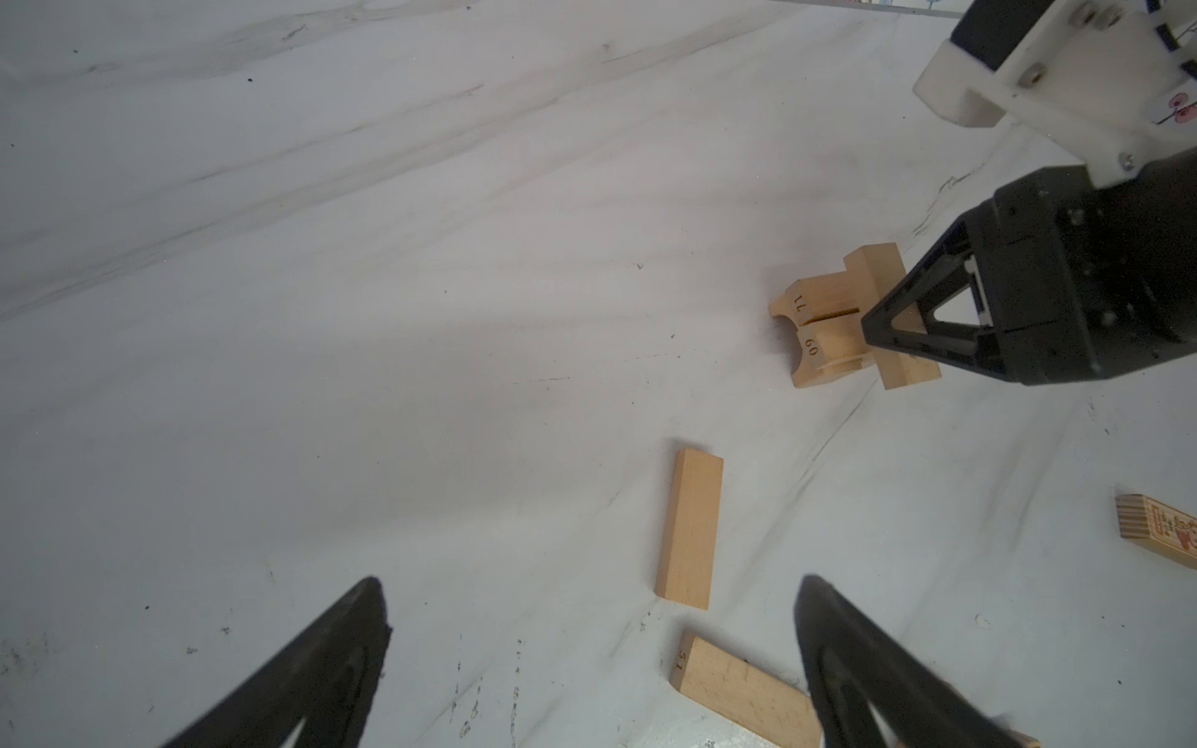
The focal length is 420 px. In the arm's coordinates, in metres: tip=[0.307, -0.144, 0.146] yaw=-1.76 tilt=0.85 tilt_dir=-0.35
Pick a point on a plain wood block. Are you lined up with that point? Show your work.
Plain wood block: pixel (874, 266)
Spot straight below the gripper: (541, 568)
Error right in the picture ≈ 0.177 m
Error up in the picture ≈ 0.146 m
Picture right, in the arm's axes = (cos(yaw), sin(yaw)) = (cos(-1.76), sin(-1.76)) = (-0.188, -0.982)
Picture up, in the arm's axes = (-sin(yaw), cos(yaw)) = (0.982, -0.188)
Move = error right * picture right + error up * picture up = 0.177 * (-0.188, -0.982) + 0.146 * (0.982, -0.188) = (0.110, -0.201) m
New position = tip + move = (0.307, -0.144) + (0.110, -0.201) = (0.417, -0.345) m
Length of the move = sqrt(0.110^2 + (-0.201)^2) = 0.229 m
Lined up (within 0.02 m)? 0.229 >= 0.02, so no
